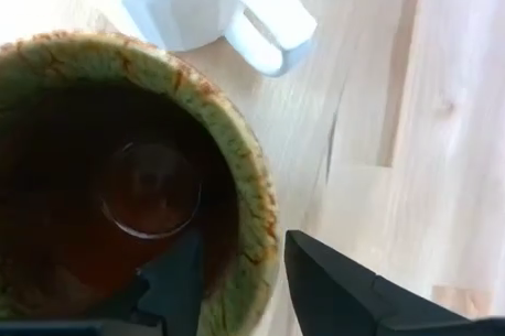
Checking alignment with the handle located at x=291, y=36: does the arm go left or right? right
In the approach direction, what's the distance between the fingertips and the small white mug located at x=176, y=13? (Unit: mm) 49 millimetres
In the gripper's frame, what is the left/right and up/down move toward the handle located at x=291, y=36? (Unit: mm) right 17 millimetres and up 61 millimetres
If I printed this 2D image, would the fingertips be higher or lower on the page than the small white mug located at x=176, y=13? lower
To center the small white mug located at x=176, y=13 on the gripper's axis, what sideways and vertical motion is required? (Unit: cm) left 2.4 centimetres and up 6.9 centimetres
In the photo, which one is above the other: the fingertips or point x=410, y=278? the fingertips
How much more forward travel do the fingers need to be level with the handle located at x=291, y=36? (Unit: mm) 38 millimetres
